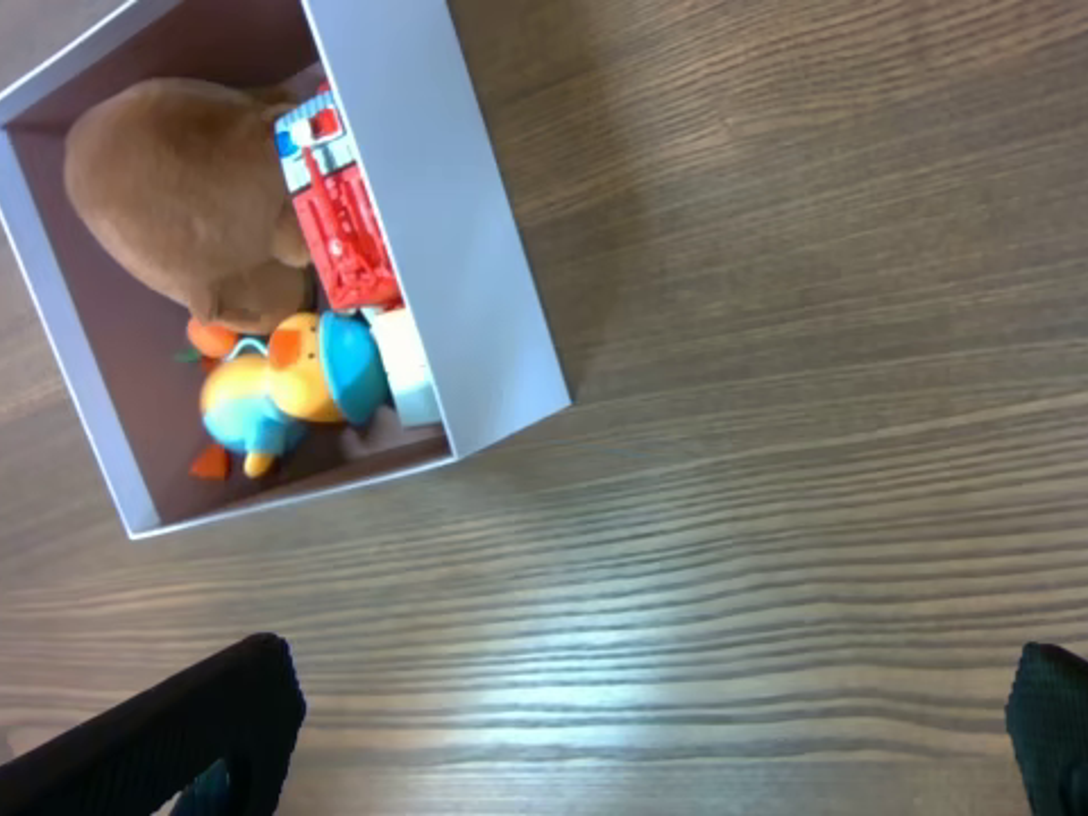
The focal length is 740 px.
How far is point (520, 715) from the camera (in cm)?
38.9
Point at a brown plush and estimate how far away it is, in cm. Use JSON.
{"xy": [173, 168], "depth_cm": 28.1}
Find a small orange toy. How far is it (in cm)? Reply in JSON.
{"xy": [214, 338], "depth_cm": 34.2}
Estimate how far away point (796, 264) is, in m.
0.291
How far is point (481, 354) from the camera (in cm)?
28.6
